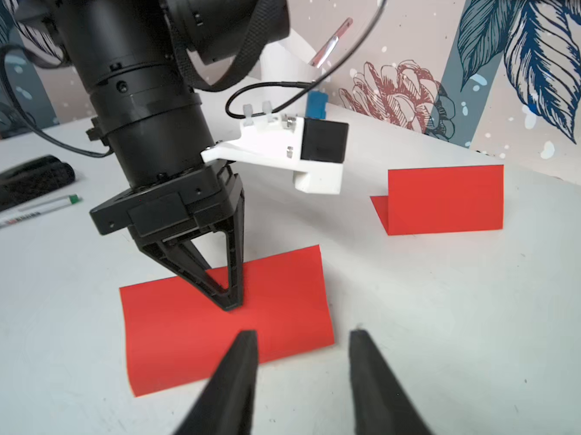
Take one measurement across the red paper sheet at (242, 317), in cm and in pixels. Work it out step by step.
Physical size ≈ 13.7 cm
Edges: (125, 343), (326, 299)
Size in the image = √((326 − 125)² + (343 − 299)²) = 206 px
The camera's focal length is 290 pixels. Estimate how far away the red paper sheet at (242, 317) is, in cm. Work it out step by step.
Distance = focal length × physical size / size in the image = 290 × 13.7 / 206 = 19.3 cm
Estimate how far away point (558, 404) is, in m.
0.211
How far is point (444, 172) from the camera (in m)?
0.336
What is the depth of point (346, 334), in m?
0.245
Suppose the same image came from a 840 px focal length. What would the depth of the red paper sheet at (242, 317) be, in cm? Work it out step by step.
Distance = focal length × physical size / size in the image = 840 × 13.7 / 206 = 55.9 cm
